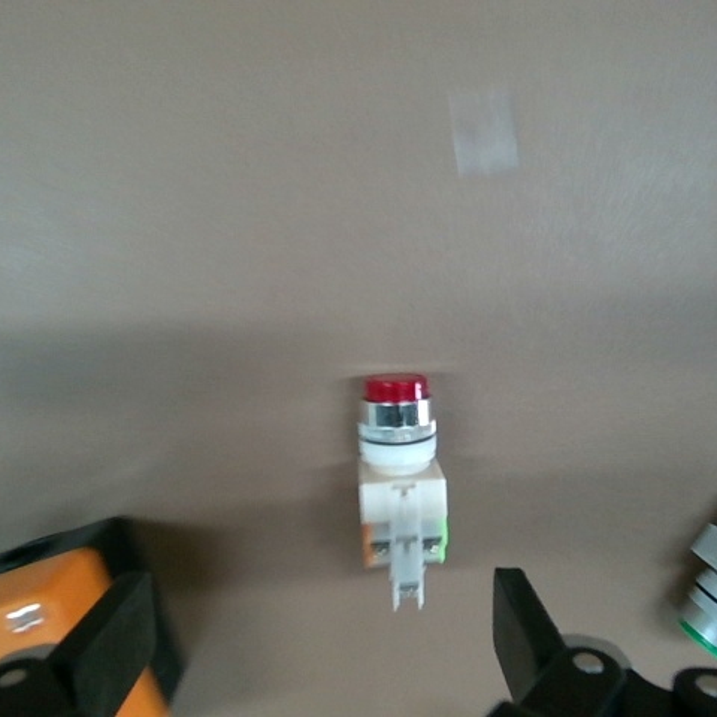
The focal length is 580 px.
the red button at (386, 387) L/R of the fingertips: Right
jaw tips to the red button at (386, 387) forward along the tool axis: 1.9 in
